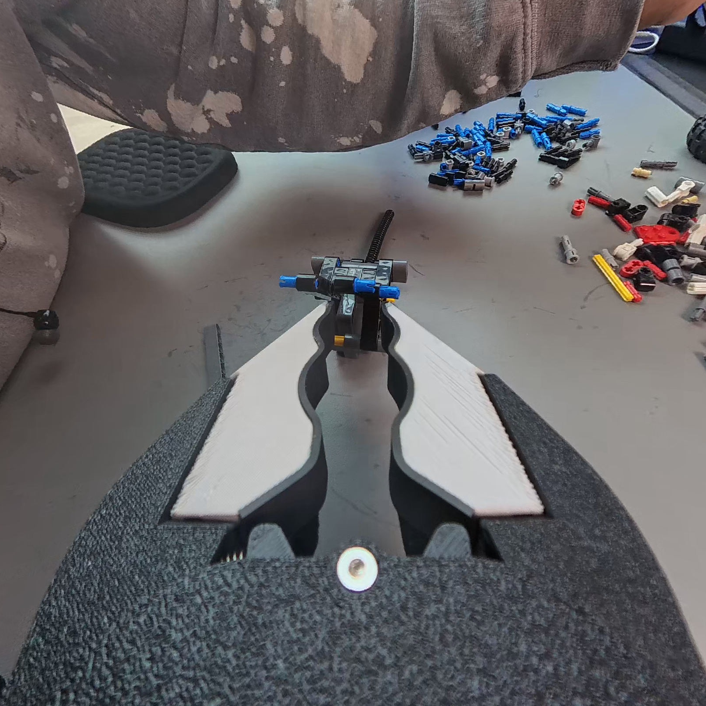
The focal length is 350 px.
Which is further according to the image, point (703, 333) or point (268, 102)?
point (268, 102)

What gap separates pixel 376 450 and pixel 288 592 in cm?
13.2

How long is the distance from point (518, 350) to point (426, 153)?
0.213 meters

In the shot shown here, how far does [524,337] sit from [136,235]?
320 millimetres

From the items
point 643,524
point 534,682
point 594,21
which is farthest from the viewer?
point 594,21

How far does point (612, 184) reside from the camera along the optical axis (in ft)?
0.886

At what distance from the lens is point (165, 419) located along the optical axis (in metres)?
0.205

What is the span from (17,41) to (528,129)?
38.2 centimetres

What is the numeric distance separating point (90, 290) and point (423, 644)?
0.321m

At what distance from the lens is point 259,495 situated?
0.220 ft

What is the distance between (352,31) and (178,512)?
25.2 centimetres

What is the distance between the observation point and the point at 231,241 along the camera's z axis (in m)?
0.288

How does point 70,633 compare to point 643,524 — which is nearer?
point 70,633

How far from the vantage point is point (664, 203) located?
24.7cm

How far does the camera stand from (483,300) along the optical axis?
0.736 feet

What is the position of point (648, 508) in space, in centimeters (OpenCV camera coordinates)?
(12.7, 6.6, 15.2)

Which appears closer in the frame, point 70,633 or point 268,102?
point 70,633

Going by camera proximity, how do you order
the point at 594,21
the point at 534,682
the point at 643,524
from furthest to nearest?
the point at 594,21, the point at 643,524, the point at 534,682

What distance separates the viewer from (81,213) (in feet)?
1.094

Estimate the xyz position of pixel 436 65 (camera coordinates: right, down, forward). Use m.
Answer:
(0.049, -0.168, 0.198)

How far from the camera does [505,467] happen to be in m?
0.071

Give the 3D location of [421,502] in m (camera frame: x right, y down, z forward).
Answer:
(0.014, 0.030, 0.072)

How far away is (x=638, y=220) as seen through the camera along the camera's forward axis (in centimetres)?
24.4
